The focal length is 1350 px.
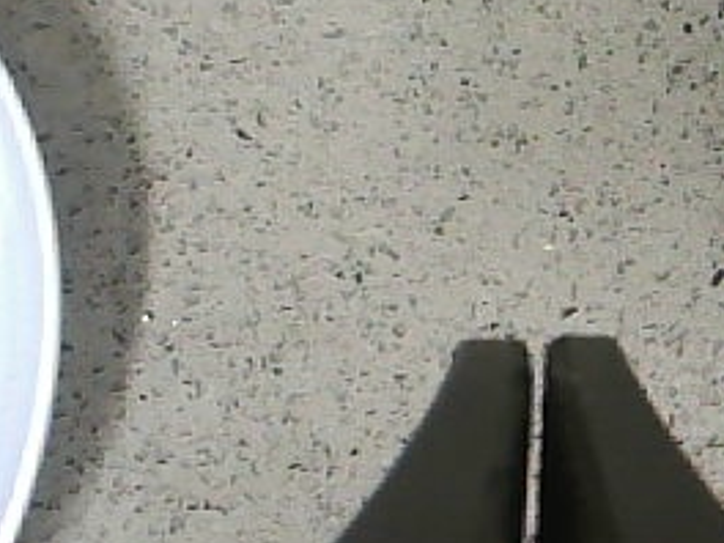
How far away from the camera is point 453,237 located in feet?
0.953

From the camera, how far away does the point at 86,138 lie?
0.308 meters

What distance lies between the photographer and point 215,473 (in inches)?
11.41

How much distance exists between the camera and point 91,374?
0.977 feet

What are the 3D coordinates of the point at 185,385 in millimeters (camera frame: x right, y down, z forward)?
(-36, 23, 294)

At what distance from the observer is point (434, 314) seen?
28.8 cm

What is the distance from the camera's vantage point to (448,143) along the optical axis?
11.59 inches

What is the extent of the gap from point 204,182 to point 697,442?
119 millimetres

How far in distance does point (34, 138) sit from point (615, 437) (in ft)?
0.669

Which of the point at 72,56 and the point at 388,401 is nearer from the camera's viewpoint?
the point at 388,401

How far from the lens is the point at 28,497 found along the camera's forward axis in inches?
10.94

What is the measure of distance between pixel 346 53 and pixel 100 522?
0.359 feet

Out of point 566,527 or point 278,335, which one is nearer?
point 566,527

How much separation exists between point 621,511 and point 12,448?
0.211m

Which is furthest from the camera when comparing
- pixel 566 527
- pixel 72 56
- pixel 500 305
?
pixel 72 56

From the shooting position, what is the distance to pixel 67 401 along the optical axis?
0.297 metres

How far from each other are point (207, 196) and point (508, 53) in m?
0.073

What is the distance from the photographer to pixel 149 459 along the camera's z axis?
0.293m

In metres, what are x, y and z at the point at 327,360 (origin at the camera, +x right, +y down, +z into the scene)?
(-0.007, 0.018, 0.290)

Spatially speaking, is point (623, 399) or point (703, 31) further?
point (703, 31)

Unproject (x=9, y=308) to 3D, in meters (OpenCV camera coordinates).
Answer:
(-0.070, 0.007, 0.289)

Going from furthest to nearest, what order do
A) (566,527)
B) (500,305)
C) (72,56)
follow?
(72,56) > (500,305) > (566,527)

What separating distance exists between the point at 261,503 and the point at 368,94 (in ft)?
0.290
